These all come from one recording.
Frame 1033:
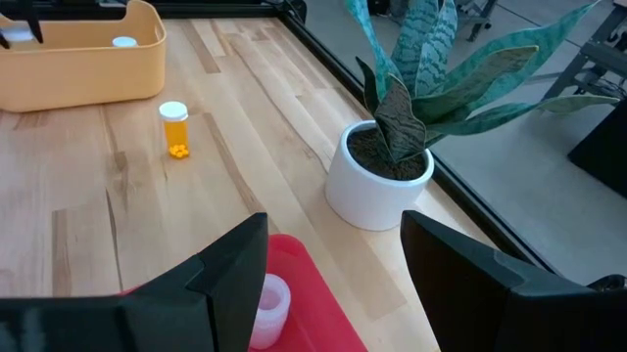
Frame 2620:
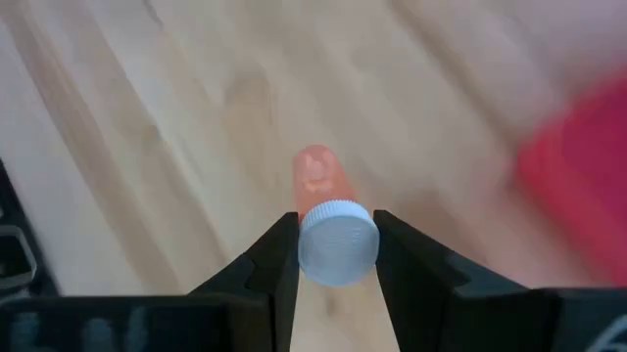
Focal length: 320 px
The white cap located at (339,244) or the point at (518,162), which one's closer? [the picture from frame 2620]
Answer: The white cap located at (339,244).
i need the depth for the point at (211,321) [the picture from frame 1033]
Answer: Around 0.058 m.
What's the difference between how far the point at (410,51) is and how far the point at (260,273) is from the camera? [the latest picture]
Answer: Around 0.125 m.
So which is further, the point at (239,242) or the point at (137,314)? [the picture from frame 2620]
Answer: The point at (239,242).
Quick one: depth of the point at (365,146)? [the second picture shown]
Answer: Around 0.193 m.
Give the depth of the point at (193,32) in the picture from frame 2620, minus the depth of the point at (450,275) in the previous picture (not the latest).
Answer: 0.154 m.
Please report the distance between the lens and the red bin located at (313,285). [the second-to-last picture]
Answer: Around 0.218 m.
